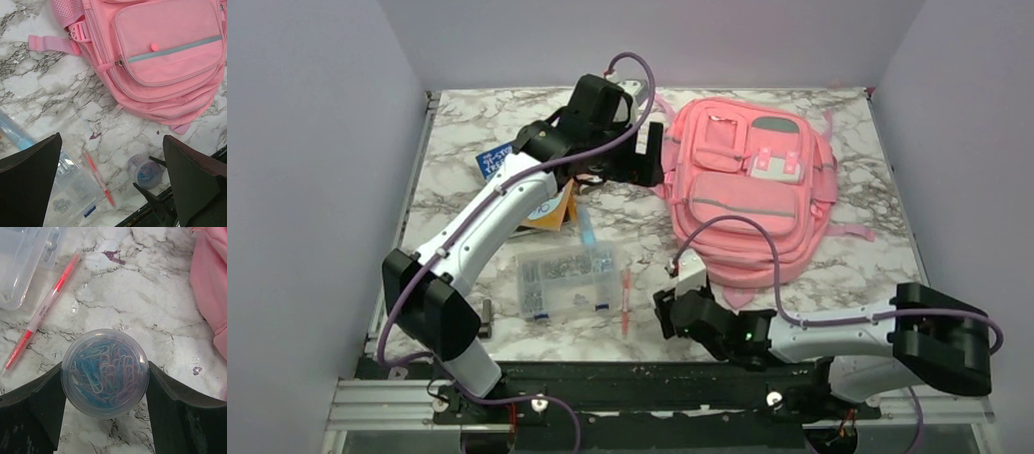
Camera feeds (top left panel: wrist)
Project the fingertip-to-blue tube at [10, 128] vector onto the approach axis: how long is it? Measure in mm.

109 mm.

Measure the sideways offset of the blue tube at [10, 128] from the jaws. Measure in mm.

Left: 186 mm.

